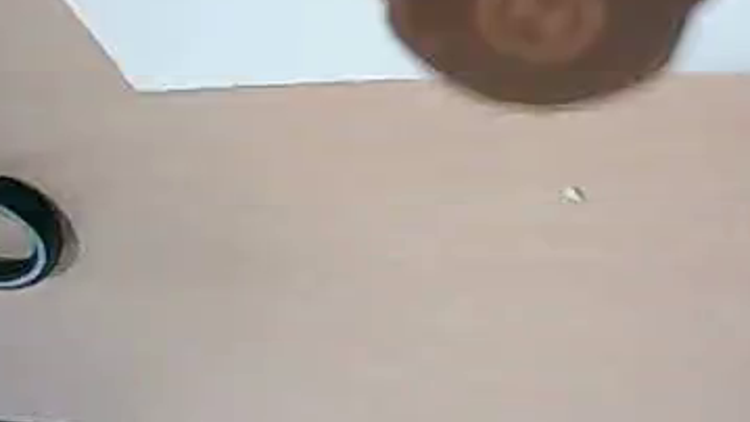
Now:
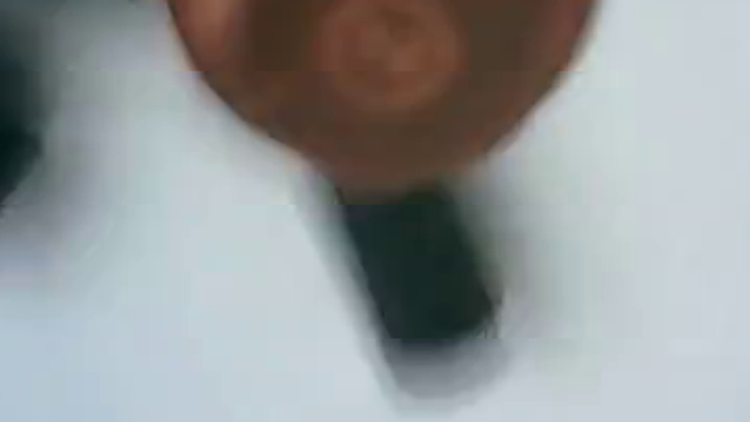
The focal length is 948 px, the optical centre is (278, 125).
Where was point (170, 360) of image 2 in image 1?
out of view
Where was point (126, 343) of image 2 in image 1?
out of view
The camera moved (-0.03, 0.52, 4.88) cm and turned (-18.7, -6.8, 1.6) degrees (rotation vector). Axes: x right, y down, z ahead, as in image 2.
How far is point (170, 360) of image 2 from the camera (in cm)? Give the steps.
Same point in image 1: out of view, so can't triangulate
Estimated depth ≈ 21.0 cm
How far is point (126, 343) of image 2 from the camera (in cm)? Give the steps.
Same point in image 1: out of view, so can't triangulate
Estimated depth ≈ 20.9 cm
